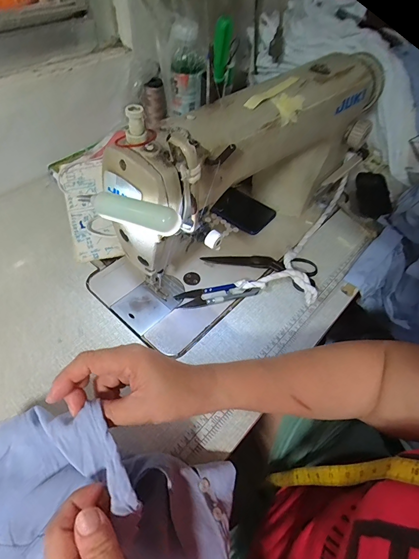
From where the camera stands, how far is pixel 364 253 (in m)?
0.530

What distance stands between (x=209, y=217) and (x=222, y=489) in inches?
15.72

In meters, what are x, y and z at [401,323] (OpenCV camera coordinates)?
(0.312, 0.072, 0.542)

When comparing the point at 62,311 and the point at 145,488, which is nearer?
the point at 145,488

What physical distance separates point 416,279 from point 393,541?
380 mm

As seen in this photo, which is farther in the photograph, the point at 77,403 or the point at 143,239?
the point at 143,239

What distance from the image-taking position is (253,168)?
381 mm

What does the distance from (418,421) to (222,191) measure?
0.291m

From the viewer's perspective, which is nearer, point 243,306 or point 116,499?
point 116,499

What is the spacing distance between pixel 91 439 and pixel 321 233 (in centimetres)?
46.9

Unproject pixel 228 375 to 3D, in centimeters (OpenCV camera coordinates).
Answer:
(1.7, 8.7, 30.2)

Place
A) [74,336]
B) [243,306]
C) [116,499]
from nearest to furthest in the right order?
[116,499]
[74,336]
[243,306]

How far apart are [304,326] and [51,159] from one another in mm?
518

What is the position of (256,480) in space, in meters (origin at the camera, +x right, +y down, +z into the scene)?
(0.074, 0.318, 0.527)

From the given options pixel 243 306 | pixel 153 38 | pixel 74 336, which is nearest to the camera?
pixel 74 336

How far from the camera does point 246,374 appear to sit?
0.306 meters

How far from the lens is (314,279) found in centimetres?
51.0

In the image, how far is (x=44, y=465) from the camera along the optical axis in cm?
28.4

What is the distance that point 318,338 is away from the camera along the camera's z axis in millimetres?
449

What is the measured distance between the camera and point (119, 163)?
0.297m

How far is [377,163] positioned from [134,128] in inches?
26.94

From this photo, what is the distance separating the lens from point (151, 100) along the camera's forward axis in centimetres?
62.8

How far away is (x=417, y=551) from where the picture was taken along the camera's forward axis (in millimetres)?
221
